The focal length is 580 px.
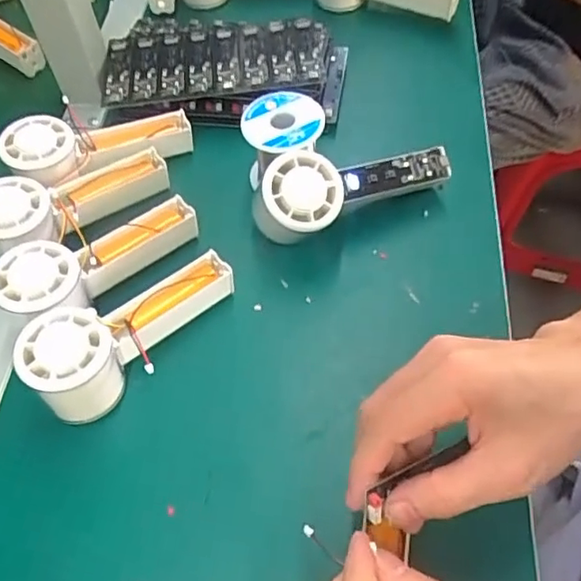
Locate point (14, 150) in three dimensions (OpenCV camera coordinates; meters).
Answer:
(-0.215, -0.109, 0.441)

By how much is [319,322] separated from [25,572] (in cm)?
24.5

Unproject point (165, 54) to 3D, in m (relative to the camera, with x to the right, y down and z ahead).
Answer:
(-0.117, -0.220, 0.534)

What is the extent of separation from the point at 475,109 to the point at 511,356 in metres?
0.453

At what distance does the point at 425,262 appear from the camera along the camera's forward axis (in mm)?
439

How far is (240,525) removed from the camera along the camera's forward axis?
0.353m

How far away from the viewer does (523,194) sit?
104.0cm

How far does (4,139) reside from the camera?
0.446 m

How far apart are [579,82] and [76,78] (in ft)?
2.160

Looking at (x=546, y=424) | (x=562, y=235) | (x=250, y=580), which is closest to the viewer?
(x=546, y=424)

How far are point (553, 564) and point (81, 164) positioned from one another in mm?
469

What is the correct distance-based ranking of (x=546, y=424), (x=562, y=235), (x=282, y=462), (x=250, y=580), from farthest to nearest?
1. (x=562, y=235)
2. (x=282, y=462)
3. (x=250, y=580)
4. (x=546, y=424)

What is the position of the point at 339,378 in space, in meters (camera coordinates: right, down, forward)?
(0.034, 0.061, 0.406)

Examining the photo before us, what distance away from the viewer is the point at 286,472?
37.4 cm

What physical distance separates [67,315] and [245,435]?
0.140 m

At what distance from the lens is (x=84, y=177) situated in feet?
1.484

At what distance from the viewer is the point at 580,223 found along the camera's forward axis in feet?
4.764

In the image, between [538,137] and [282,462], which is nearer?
[282,462]

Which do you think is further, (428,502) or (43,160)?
(43,160)

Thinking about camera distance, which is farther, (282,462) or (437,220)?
(437,220)

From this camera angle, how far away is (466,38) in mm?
603

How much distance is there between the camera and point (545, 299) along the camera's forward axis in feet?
3.924

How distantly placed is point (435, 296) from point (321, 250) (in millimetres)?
92
